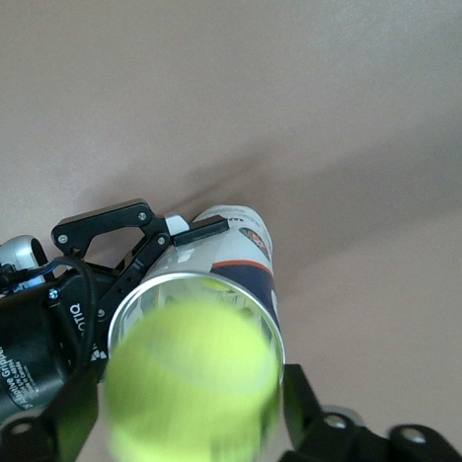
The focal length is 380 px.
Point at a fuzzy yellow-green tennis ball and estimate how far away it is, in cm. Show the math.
Location: (193, 383)
Opposite edges: (106, 386), (278, 386)
Apparent size = 278 - 106 = 172 px
Physical size: about 6.5 cm
Distance from the camera = focal length * physical size / apparent size = 380 * 6.5 / 172 = 14.4 cm
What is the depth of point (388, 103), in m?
0.31
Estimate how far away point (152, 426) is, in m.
0.13
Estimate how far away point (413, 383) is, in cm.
38.4
